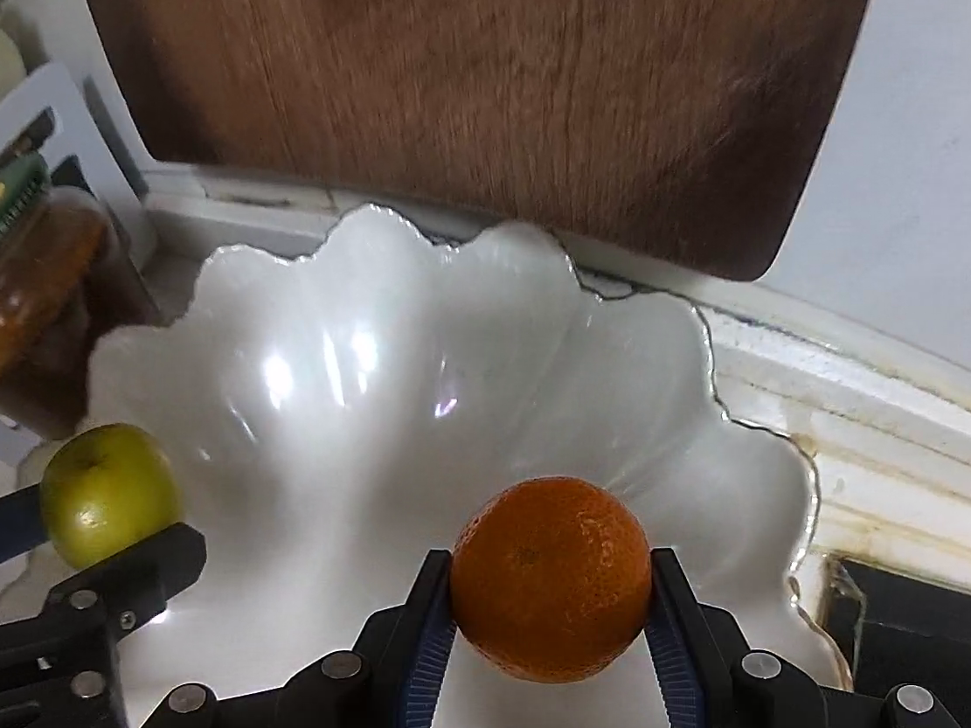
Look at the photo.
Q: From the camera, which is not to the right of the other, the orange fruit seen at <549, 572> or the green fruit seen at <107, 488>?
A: the green fruit
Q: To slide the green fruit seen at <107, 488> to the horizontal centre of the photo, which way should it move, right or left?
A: right
